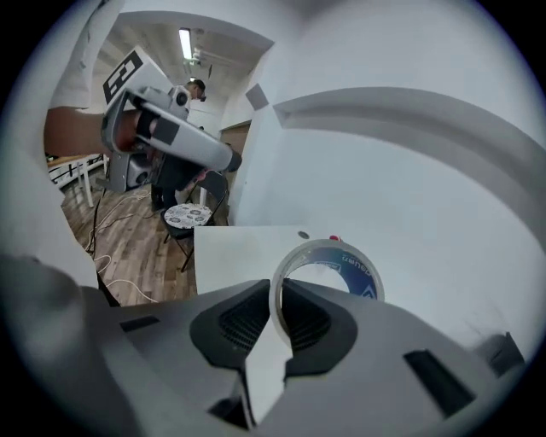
(1) If I'm looking through this camera, how far away is the spot at [264, 154]?
Solution: 108.4 centimeters
(2) Does the camera see the tape near [357, 270] at a greater distance than the spot at [324, 189]? (Y/N)
Solution: N
(3) How far off is the tape near [357, 270] from the spot at [301, 120]?
Solution: 101.3 centimeters
